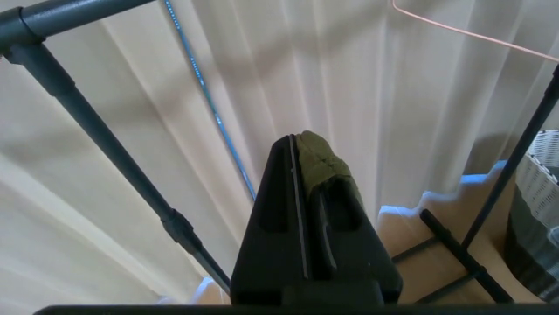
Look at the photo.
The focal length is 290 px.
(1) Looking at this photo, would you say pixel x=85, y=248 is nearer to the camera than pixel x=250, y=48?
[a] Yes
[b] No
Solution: [b] No
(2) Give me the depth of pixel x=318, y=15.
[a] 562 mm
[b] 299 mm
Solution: [a] 562 mm
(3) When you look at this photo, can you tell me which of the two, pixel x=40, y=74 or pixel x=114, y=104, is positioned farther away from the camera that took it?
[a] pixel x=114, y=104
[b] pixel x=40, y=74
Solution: [a] pixel x=114, y=104
